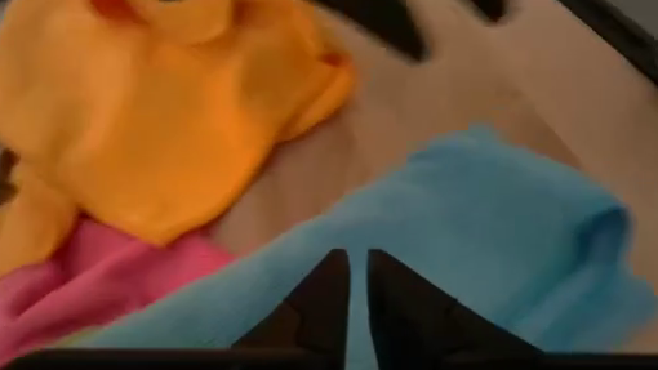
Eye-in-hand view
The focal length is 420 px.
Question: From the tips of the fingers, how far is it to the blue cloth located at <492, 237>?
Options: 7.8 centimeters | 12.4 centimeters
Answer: 7.8 centimeters

